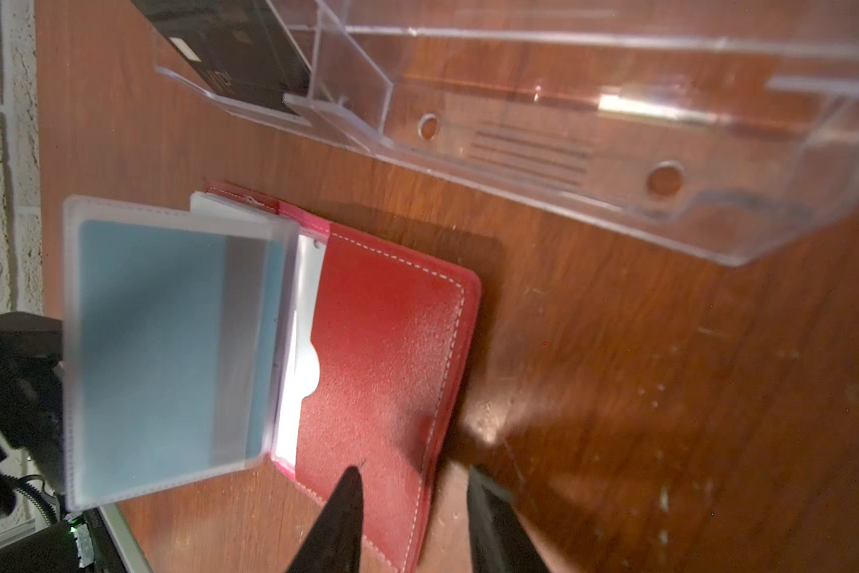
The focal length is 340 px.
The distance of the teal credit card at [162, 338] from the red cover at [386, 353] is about 7 cm.
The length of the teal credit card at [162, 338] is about 9 cm.
